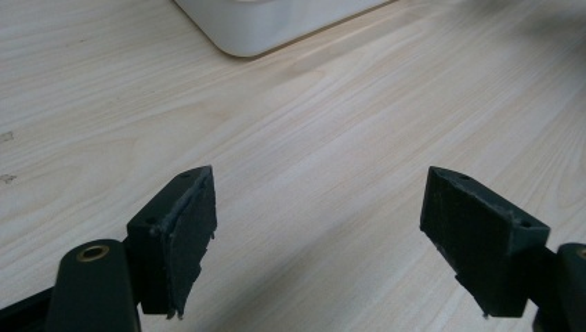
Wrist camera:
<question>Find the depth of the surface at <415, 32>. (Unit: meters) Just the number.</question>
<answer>0.259</answer>
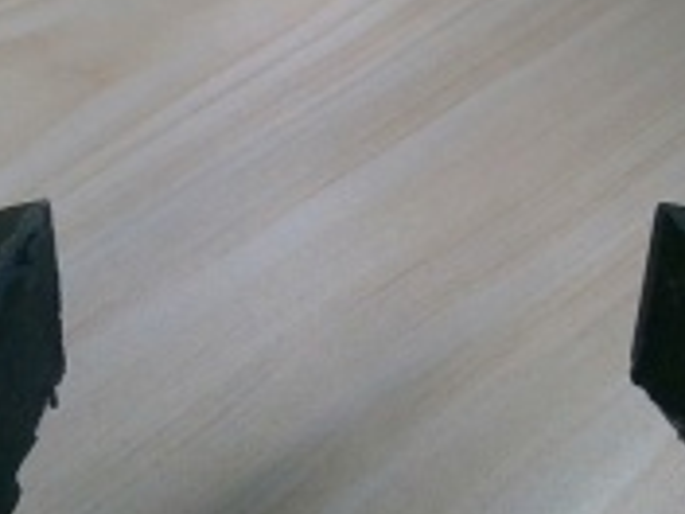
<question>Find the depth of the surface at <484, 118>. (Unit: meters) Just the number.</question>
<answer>0.200</answer>
